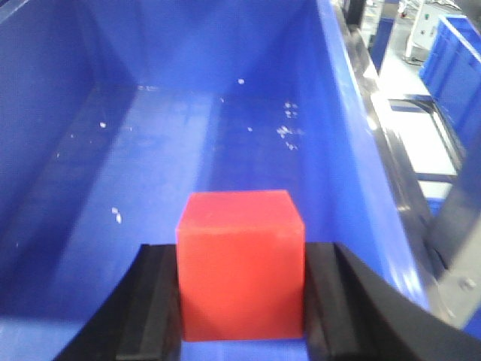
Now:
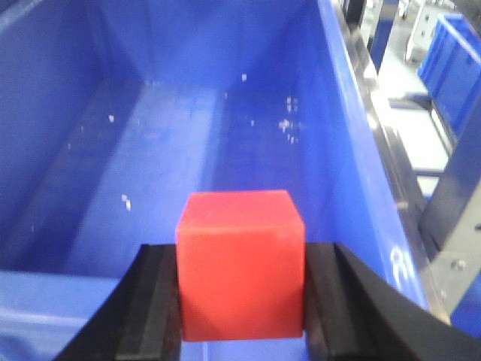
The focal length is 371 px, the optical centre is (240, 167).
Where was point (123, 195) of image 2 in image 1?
[114, 209]
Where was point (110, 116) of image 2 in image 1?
[102, 124]
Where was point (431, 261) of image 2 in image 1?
[437, 279]
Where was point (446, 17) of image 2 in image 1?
[448, 18]
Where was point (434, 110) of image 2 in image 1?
[435, 112]
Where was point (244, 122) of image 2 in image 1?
[241, 129]
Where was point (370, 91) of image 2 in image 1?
[371, 92]
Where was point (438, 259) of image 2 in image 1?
[446, 278]
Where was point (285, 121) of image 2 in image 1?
[284, 128]
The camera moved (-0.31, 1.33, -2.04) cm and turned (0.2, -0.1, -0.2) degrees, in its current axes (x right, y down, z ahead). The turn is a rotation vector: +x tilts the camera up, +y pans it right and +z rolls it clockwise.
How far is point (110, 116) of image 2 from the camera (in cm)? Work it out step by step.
Same point in image 1: (102, 124)
Lens distortion: small
With the camera's turn undone = (102, 124) rotated by (-0.2, 0.1, 0.2) degrees = (103, 125)
Parallax in y = 125 − 116 = 9 px, too small to triangulate
Depth by eye ≈ 54.0 cm
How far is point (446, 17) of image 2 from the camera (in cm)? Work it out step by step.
Same point in image 1: (448, 18)
Lens distortion: small
With the camera's turn undone = (448, 18) rotated by (-0.2, 0.1, 0.2) degrees = (449, 20)
Parallax in x = 449 − 446 = 3 px, too small to triangulate
Depth by eye ≈ 91.9 cm
